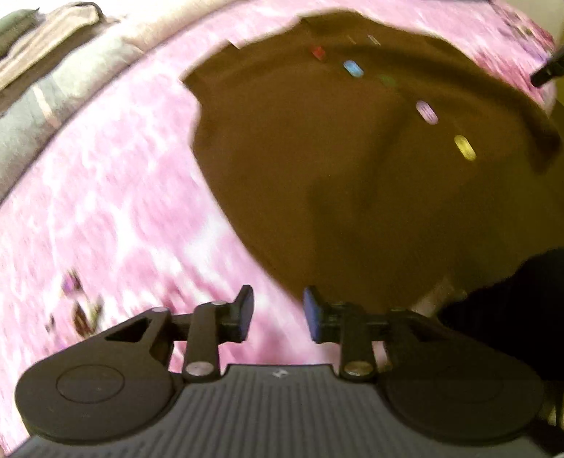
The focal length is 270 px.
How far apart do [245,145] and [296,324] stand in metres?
0.186

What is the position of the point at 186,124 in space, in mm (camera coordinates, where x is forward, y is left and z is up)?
(329, 128, 141)

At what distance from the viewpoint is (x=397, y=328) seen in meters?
0.079

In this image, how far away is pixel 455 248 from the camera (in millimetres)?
197

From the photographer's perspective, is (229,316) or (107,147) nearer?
(229,316)

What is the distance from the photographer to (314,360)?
0.636 ft

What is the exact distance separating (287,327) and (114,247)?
22.2 centimetres

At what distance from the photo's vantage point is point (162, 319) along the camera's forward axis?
0.279 ft

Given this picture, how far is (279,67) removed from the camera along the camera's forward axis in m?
0.329

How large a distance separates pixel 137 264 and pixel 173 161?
131 millimetres

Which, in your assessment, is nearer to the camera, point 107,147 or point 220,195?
point 220,195

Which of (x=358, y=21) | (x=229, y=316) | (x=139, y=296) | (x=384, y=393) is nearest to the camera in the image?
(x=384, y=393)

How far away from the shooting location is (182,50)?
1.431 ft

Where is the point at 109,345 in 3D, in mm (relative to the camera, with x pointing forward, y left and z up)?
(61, 50, -33)

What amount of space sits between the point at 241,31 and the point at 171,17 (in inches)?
7.75

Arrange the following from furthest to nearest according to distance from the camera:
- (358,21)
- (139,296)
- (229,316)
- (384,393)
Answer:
(358,21)
(139,296)
(229,316)
(384,393)

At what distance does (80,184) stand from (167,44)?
380 mm

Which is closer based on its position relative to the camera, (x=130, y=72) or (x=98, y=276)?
(x=98, y=276)

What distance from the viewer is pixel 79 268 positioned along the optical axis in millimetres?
277

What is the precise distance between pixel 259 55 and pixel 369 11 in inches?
11.49

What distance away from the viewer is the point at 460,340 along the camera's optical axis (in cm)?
6.3

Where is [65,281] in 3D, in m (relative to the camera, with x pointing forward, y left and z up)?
(0.274, 0.295, -0.069)

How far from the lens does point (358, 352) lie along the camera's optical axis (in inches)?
2.67
